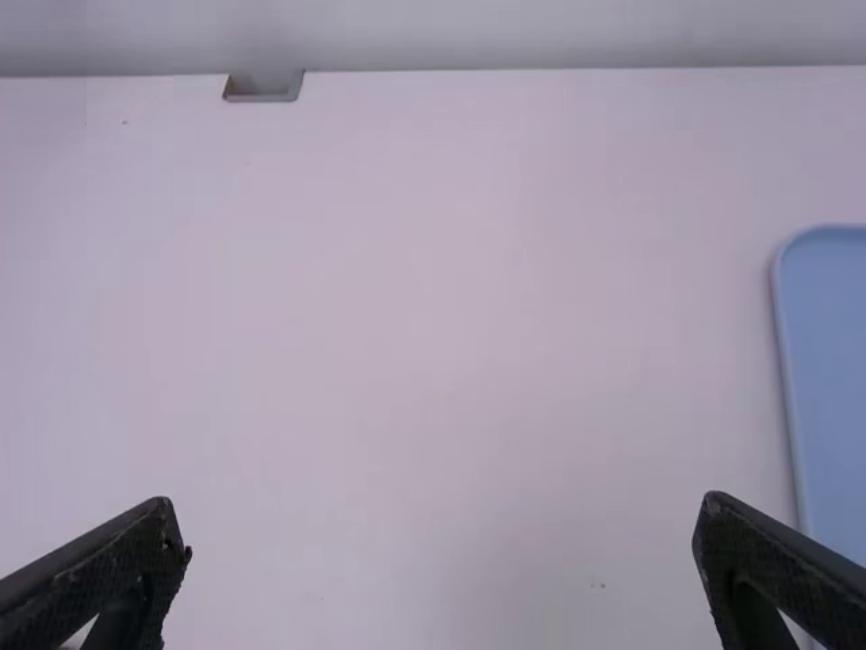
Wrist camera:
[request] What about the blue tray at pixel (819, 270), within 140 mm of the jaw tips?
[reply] no
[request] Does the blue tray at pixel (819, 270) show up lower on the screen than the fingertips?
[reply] no
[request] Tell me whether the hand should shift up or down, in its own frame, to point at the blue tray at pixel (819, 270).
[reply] down
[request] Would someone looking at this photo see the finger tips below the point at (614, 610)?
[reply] no
